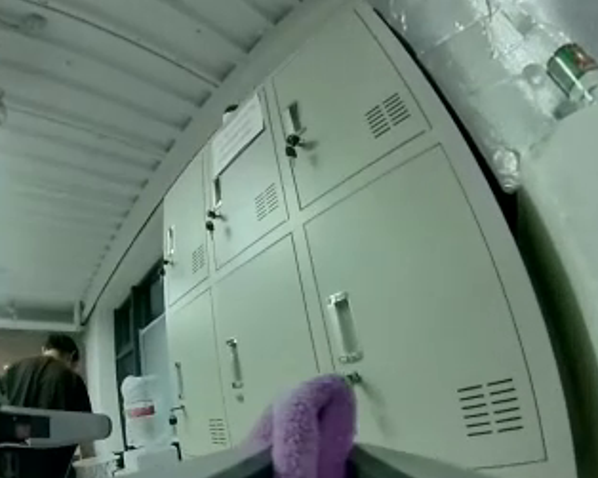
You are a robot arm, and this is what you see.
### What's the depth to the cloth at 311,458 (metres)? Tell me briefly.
0.072 m.

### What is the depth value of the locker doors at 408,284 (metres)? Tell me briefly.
Estimated at 0.364 m.

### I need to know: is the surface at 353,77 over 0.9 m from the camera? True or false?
false

